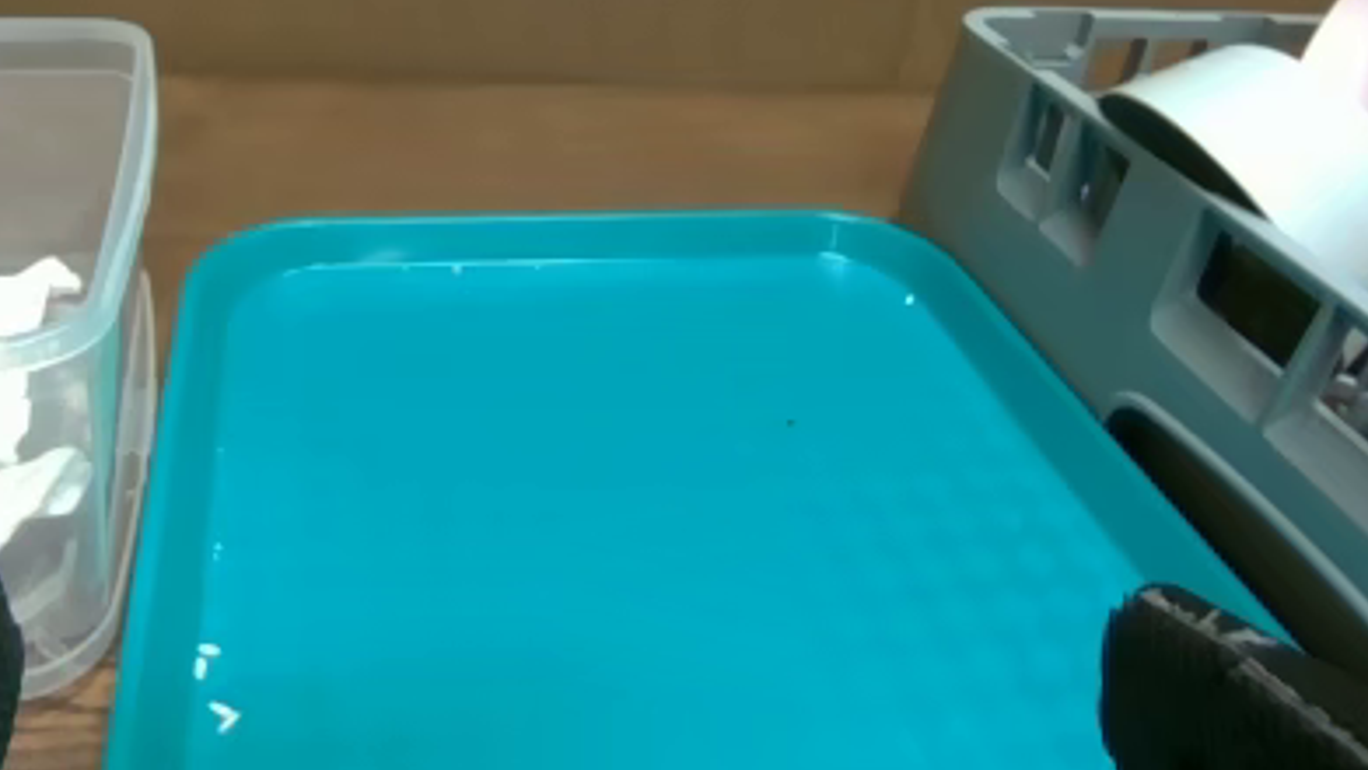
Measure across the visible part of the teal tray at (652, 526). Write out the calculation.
Actual size ≈ 30.3 cm
Opposite edges: (145, 533), (1194, 533)
Apparent size = 1194 − 145 = 1049 px
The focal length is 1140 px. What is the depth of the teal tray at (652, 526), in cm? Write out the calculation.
Distance = focal length × actual size ÷ apparent size = 1140 × 30.3 ÷ 1049 = 32.9 cm
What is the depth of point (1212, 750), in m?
0.08
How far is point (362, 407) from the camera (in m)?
0.37
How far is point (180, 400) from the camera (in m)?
0.34
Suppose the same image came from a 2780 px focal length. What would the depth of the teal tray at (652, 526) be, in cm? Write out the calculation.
Distance = focal length × actual size ÷ apparent size = 2780 × 30.3 ÷ 1049 = 80.3 cm
